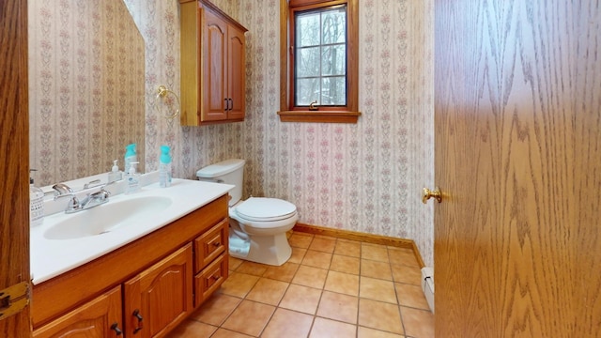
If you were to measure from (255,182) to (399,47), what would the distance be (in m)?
1.80

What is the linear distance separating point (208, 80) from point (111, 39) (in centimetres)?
63

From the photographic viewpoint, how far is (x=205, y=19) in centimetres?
190

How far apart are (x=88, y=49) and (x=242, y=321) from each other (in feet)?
5.23

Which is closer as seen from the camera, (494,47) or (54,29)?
(494,47)

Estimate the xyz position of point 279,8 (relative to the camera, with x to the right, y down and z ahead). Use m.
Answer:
(-0.20, -1.49, 2.56)

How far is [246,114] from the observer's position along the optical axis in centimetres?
278

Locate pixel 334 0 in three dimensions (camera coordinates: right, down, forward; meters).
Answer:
(0.30, -1.49, 2.44)

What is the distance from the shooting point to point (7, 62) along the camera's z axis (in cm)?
33

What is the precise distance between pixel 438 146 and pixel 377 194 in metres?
1.61

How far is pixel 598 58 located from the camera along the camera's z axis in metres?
0.29

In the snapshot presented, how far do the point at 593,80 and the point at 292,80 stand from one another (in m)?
2.52

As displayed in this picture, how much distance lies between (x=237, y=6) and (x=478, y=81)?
2.71m

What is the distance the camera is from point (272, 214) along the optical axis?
2014 mm

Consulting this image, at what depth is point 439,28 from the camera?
35.0 inches

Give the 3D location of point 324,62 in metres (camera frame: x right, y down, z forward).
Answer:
(0.22, -0.99, 2.57)

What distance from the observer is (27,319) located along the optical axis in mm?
358

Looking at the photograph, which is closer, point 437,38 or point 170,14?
point 437,38

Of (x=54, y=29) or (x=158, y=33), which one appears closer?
(x=54, y=29)

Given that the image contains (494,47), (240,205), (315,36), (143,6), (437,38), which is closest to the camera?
(494,47)

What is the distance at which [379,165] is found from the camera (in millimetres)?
2428

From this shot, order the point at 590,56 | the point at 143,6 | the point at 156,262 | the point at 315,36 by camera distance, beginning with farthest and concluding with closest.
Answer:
the point at 315,36 > the point at 143,6 > the point at 156,262 > the point at 590,56

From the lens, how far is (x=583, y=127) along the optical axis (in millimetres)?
313
